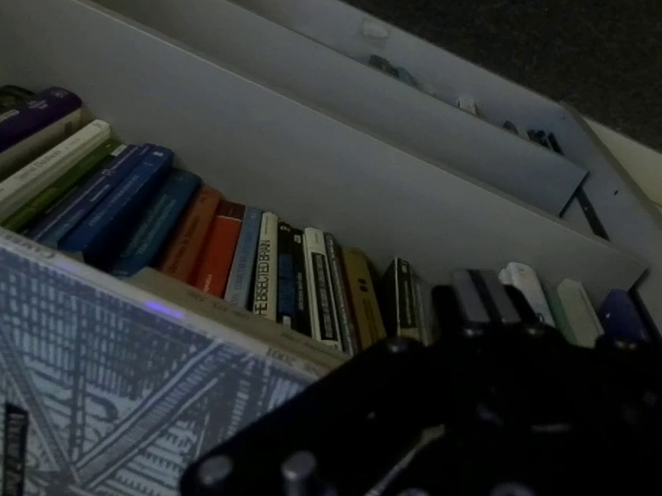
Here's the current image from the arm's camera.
Next: depth of pixel (584, 112) minus depth of pixel (180, 26). I need it in cm. Write numbers in words.
=> thirty-two centimetres
What is the distance between the camera and pixel (189, 246)? I need it in cm. Write numbers in words.
=> fifty-three centimetres
Which of these two is further from the camera: pixel (638, 32), pixel (209, 71)?
=> pixel (638, 32)
Please tell me the depth of pixel (165, 53) as seen from the camera. I need it in cm. Write numbers in words.
=> fifty-eight centimetres
From the viewpoint of this shot, is pixel (531, 190) under 64 centimetres away? Yes or no?
=> no
Any idea how far pixel (165, 53) is from pixel (531, 190)? I need it in cm. Write numbers in words.
=> sixty-one centimetres
